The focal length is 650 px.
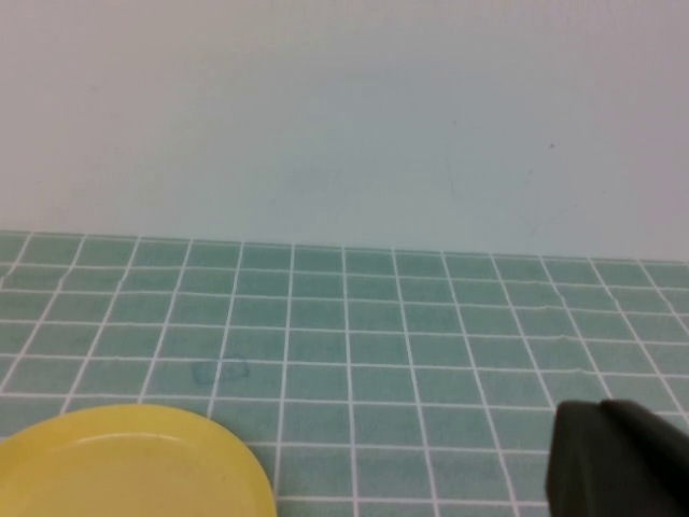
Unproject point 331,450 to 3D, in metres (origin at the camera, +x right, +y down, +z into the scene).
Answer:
(-0.003, 0.119, 0.423)

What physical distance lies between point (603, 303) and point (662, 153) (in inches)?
5.69

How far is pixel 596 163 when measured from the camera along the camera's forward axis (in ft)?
1.937

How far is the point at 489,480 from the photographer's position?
412mm

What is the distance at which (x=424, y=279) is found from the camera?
1.951 ft

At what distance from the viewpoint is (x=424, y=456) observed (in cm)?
42.5

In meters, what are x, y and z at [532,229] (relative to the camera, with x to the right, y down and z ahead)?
(0.189, -0.036, 0.628)

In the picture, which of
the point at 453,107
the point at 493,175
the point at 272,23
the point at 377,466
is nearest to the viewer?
the point at 377,466

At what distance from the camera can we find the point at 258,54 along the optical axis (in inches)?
20.73

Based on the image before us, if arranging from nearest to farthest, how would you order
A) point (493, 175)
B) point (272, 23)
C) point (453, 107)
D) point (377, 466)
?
point (377, 466) < point (272, 23) < point (453, 107) < point (493, 175)

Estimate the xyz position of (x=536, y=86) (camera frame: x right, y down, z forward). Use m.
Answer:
(0.168, -0.152, 0.549)

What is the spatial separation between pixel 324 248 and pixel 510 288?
17.7cm

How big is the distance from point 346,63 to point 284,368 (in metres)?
0.252

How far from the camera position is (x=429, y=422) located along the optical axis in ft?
1.472

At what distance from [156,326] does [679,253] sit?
502mm

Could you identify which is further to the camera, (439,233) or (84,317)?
(439,233)

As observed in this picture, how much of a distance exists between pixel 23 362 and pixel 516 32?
1.480ft

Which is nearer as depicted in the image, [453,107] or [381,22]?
[381,22]

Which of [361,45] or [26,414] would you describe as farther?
[361,45]

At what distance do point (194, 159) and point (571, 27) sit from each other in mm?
331

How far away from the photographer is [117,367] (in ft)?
1.553

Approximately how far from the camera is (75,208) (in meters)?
0.603

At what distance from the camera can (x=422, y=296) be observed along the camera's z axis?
57.2cm
